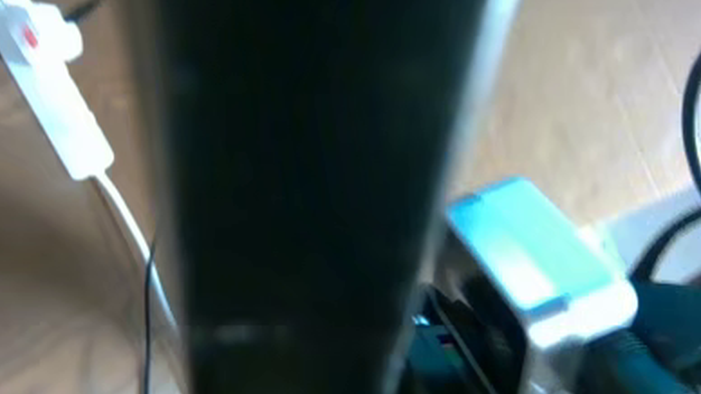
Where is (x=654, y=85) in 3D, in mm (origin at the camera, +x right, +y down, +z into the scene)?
(424, -158, 882)

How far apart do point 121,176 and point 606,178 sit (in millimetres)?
689

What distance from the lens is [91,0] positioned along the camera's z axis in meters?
0.748

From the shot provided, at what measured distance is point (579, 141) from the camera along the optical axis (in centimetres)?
90.5

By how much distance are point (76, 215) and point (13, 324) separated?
0.144m

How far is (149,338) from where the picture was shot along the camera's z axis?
51.3 cm

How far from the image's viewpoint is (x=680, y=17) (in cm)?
86.1

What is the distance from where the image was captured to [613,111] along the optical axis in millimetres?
893

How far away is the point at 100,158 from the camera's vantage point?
0.527 metres

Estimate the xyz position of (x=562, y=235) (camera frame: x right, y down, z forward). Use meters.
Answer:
(0.045, 0.008, 0.134)

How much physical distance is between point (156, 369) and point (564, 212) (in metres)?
0.660

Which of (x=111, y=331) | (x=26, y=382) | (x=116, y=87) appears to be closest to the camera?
(x=26, y=382)

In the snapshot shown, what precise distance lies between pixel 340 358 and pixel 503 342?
99 mm

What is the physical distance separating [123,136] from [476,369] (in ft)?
1.898

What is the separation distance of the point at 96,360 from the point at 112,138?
28.4cm

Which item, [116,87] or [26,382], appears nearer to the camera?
[26,382]

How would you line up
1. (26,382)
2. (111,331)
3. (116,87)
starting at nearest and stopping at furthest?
(26,382) → (111,331) → (116,87)

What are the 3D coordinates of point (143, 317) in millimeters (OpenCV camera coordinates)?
(-190, 110, 519)

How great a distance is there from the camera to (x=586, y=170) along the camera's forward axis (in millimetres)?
913

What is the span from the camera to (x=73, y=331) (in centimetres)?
41.7

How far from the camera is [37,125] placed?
488mm

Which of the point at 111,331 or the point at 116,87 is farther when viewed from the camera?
the point at 116,87
